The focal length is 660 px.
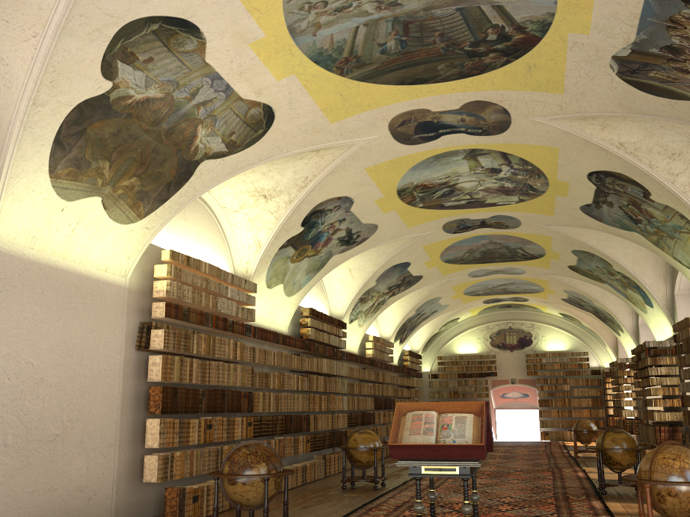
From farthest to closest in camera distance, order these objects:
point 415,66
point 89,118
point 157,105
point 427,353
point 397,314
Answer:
point 427,353 > point 397,314 > point 415,66 > point 157,105 > point 89,118

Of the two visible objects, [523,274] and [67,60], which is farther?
[523,274]

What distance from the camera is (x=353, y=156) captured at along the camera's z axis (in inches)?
561

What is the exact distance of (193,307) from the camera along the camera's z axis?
525 inches

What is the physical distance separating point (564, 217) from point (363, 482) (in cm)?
916

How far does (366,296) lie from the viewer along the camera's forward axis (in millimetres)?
24227

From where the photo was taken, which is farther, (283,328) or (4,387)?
(283,328)

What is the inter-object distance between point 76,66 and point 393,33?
180 inches

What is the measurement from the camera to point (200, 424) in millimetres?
12746

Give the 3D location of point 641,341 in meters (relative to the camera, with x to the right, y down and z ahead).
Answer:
(12.42, 3.50, 27.65)

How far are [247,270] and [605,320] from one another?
818 inches

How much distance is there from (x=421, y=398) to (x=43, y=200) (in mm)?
32615

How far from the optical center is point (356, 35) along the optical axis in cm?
1009

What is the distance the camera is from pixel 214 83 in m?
10.2

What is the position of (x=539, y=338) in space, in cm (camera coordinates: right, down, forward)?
(1128, 467, 3832)

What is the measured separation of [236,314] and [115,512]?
16.0 feet

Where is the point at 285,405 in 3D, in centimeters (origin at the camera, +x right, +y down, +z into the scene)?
(-152, 379, 1711)

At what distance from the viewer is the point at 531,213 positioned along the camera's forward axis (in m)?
19.1

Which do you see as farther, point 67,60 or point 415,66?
point 415,66

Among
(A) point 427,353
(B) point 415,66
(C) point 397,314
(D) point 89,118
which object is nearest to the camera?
(D) point 89,118

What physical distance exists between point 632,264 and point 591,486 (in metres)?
7.86

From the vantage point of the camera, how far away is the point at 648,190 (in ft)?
46.1

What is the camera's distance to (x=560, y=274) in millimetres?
26584
